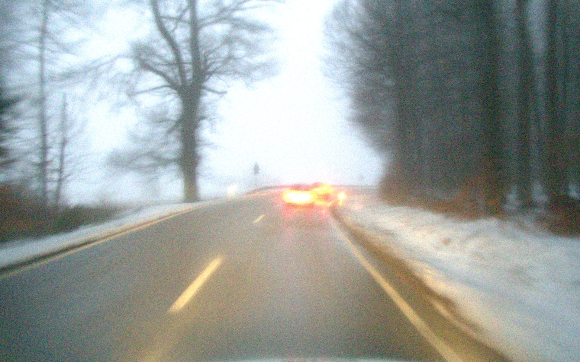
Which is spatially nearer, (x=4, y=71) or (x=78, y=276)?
(x=78, y=276)

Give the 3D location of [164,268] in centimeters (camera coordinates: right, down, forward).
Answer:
(-223, 148, 833)

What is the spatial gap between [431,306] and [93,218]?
66.4 feet

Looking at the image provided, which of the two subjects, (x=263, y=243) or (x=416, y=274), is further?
(x=263, y=243)

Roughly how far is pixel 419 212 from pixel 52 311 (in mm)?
18539

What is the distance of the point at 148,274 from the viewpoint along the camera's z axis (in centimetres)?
786

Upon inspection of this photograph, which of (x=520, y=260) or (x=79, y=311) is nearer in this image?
(x=79, y=311)

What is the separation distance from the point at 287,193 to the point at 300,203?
3.32ft

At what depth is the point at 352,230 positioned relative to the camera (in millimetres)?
16821

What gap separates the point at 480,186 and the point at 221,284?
1353 cm

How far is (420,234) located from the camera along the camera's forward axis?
1646 centimetres

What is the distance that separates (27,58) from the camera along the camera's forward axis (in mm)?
14973

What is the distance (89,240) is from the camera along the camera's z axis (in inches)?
447

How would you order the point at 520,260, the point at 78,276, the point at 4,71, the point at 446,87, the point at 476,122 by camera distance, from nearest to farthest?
the point at 78,276, the point at 520,260, the point at 4,71, the point at 476,122, the point at 446,87

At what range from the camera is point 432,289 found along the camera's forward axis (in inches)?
284

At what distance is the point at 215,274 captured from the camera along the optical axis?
26.6ft

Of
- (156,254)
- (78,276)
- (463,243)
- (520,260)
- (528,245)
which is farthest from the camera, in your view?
(463,243)

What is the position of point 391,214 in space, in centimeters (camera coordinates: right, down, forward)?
(477, 170, 2412)

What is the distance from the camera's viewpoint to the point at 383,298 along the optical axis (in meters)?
6.49

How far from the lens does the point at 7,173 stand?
14.2 meters

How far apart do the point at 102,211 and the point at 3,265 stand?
17.0 m

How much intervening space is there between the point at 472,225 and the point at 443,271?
814 cm

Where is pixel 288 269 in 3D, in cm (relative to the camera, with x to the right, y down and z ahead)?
(-10, 154, 866)
